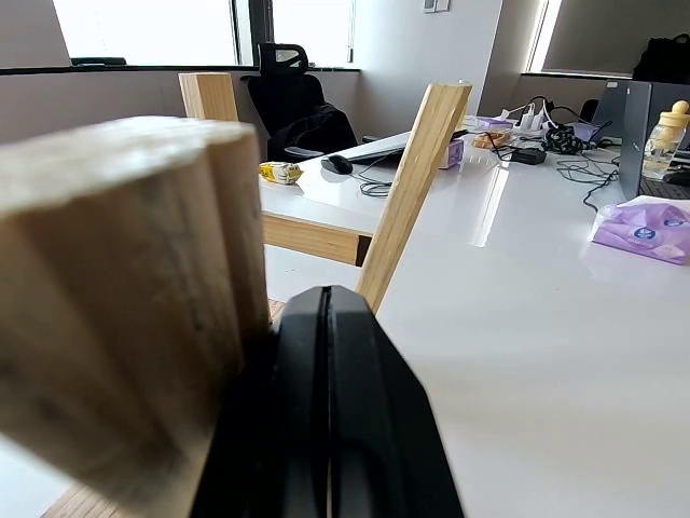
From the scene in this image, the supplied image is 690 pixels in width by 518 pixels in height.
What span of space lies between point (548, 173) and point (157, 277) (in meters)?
1.061

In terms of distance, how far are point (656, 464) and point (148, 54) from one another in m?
1.855

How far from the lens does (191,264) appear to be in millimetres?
65

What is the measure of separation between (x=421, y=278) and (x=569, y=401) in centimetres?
20.4

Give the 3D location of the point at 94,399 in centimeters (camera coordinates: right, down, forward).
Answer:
(-4.3, 2.2, 5.9)

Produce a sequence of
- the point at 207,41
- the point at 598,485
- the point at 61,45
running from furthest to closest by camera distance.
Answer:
the point at 207,41, the point at 61,45, the point at 598,485

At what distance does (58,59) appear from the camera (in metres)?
1.054

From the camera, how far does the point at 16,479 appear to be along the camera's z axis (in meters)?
0.208

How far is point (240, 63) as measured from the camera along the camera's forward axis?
67.65 inches

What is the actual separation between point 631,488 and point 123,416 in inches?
12.01

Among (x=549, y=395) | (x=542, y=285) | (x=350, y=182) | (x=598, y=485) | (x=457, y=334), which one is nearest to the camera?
(x=598, y=485)

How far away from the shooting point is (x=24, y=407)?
0.167 ft

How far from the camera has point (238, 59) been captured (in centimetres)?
171.4

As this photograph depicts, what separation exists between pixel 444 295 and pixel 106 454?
38.1 centimetres

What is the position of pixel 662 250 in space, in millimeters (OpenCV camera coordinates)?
(486, -40, 483)

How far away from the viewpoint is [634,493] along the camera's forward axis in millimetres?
212

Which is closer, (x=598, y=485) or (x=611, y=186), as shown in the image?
(x=598, y=485)

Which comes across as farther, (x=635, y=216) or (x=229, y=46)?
(x=229, y=46)

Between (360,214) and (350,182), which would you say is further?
(350,182)

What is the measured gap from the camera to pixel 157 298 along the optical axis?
2.41 inches

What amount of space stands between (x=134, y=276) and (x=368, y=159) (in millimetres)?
918

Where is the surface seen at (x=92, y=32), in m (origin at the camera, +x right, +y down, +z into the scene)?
(-0.892, -0.903, 1.187)

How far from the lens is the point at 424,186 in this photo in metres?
0.204
